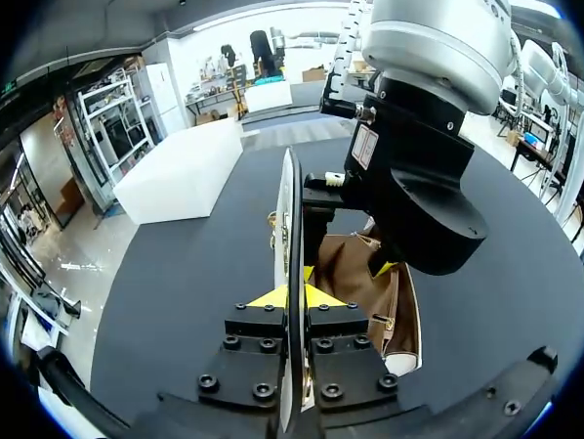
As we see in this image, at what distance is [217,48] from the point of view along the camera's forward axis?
3.619 meters

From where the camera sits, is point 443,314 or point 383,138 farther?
point 443,314

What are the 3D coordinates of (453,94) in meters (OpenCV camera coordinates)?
(0.086, -0.066, 0.069)

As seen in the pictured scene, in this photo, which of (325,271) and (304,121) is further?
(304,121)

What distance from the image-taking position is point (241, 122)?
116.6 centimetres

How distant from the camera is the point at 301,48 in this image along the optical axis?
1.916 m

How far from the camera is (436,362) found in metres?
0.183

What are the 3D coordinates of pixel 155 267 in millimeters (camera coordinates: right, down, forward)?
(-317, 114, 397)

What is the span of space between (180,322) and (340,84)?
396mm

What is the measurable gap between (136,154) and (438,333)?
435.9 centimetres

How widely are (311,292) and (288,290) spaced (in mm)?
13

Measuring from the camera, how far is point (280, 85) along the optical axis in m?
1.309

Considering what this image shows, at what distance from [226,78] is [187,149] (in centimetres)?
522.6

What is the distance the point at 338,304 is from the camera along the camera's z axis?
89 mm

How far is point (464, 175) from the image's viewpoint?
0.461 meters

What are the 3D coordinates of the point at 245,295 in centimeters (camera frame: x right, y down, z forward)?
(-7.8, 12.8, 32.6)

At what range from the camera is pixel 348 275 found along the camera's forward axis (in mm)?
263

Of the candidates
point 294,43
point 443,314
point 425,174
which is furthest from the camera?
point 294,43

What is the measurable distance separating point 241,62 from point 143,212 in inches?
205.78

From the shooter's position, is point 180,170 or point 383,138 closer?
point 383,138

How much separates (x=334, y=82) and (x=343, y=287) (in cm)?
24.4

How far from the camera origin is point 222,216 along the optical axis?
0.494 m

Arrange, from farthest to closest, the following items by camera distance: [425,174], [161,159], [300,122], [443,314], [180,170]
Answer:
1. [300,122]
2. [161,159]
3. [180,170]
4. [443,314]
5. [425,174]
